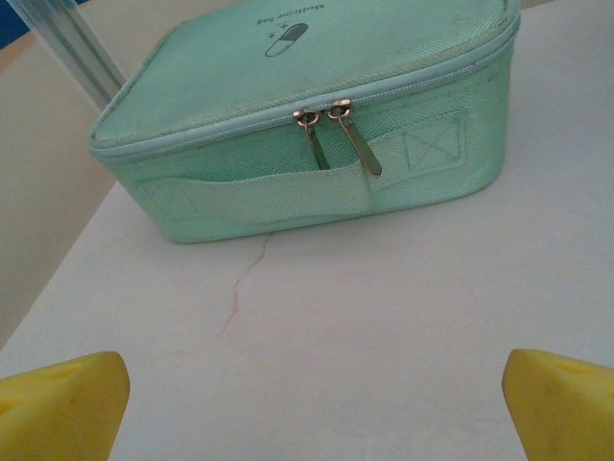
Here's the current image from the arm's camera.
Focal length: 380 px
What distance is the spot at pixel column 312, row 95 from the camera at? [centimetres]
The camera's distance to the spot at pixel column 312, row 95 comes out to 17.6 cm.
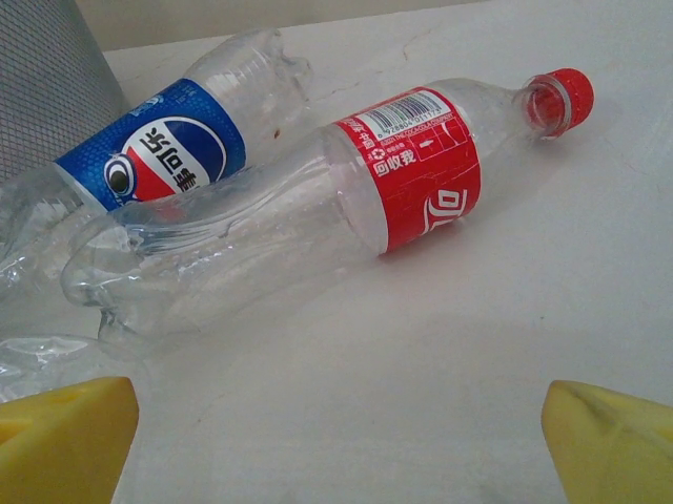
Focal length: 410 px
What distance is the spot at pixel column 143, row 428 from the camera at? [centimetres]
The camera's distance to the spot at pixel column 143, row 428 comes out to 16.1 cm.
